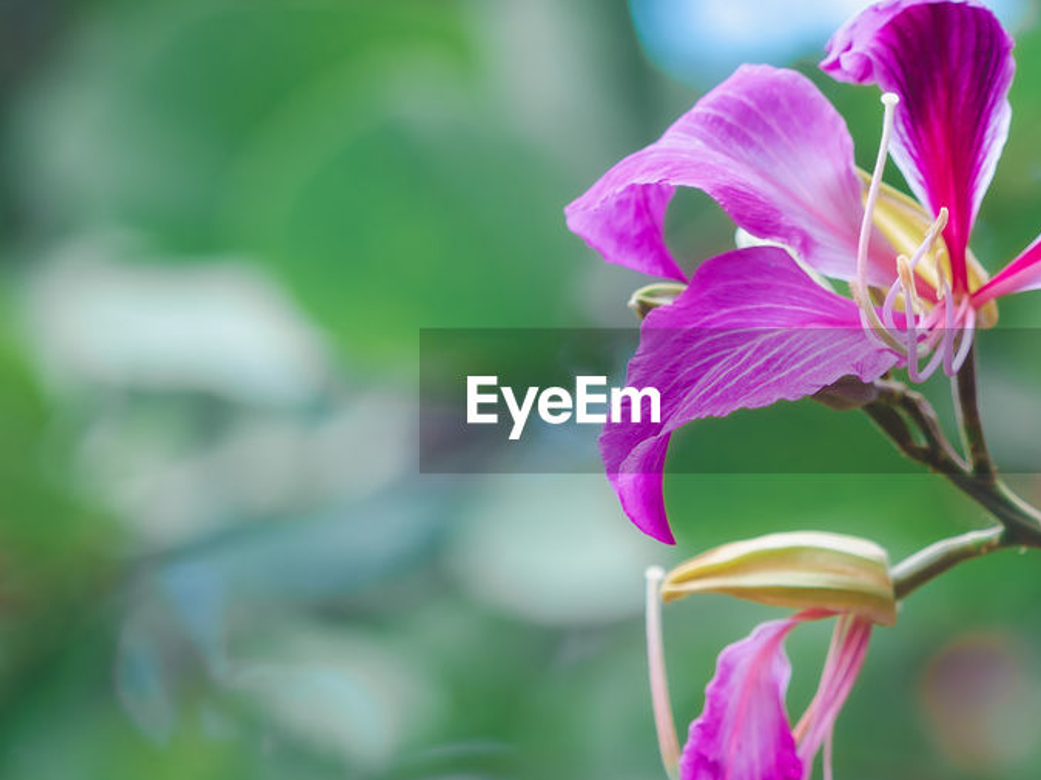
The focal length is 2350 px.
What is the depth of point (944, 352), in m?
0.293
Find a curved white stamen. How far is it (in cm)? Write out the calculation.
Position in the image: (869, 230)
Edge pixels: (870, 332), (882, 94)
Apparent size = sqrt((882 - 870)^2 + (332 - 94)^2) = 238 px
Physical size ≈ 2.8 cm
Depth = focal length * physical size / apparent size = 2350 * 2.8 / 238 = 27.6 cm
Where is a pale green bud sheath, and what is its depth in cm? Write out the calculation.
Position in the image: (793, 574)
Edge pixels: (671, 571), (892, 578)
Apparent size = sqrt((892 - 671)^2 + (578 - 571)^2) = 221 px
Physical size ≈ 2.7 cm
Depth = focal length * physical size / apparent size = 2350 * 2.7 / 221 = 28.7 cm
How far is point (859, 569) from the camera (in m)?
0.287
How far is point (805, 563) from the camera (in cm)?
28.6
